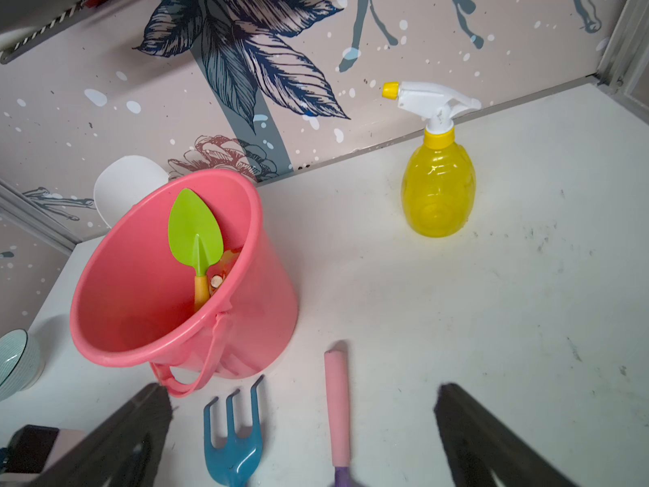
Operator: If you read the photo like a line of Hebrew text, does the green spade at 194,230 come after or before the middle?
Robot: after
Operator: Suppose the wrist-camera picture is spun 180 degrees. Of the pink handle at 335,360 or the green spade at 194,230, which ends up closer to the image's top?
Robot: the pink handle
Operator: If you trim the photo inward from its right edge, which gets cut off first, the green spade at 194,230 or the pink handle at 335,360?
Robot: the pink handle
